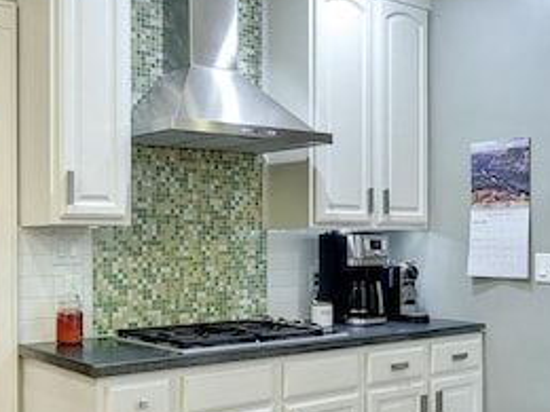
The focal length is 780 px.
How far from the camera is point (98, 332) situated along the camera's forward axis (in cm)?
303

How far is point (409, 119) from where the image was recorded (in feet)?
12.1

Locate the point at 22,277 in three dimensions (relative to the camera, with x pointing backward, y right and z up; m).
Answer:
(-2.83, -0.93, -0.27)

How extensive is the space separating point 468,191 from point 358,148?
0.55 metres

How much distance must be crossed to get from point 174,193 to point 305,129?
2.11 feet

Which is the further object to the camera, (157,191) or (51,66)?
(157,191)

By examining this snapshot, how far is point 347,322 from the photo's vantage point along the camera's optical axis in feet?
11.6

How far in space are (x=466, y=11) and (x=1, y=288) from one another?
2.39 meters

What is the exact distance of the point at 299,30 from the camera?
3413 mm

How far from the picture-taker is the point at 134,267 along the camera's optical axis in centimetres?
315

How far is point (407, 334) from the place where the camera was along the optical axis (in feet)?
10.4

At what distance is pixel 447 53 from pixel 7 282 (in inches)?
88.6

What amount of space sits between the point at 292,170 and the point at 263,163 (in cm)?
20

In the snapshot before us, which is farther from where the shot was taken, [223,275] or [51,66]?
[223,275]

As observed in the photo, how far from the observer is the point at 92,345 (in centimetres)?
280

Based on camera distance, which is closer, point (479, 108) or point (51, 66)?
point (51, 66)

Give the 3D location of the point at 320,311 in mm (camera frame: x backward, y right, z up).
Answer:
(-3461, 202, -477)

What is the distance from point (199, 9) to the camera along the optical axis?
3.15 m

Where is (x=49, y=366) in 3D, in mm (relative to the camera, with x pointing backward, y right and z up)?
(-2632, -772, -552)

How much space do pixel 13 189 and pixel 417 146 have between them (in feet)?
6.13

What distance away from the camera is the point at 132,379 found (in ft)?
7.90
